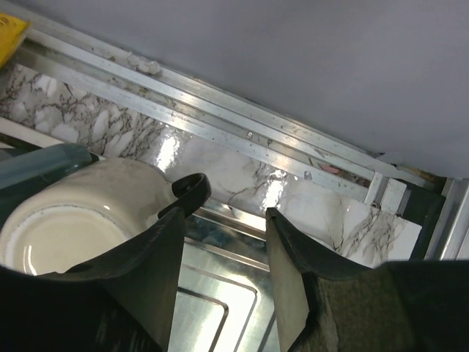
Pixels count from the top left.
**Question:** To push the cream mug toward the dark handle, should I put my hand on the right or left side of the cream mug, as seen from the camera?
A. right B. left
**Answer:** B. left

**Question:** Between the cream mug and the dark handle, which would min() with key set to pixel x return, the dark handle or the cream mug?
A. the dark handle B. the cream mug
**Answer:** B. the cream mug

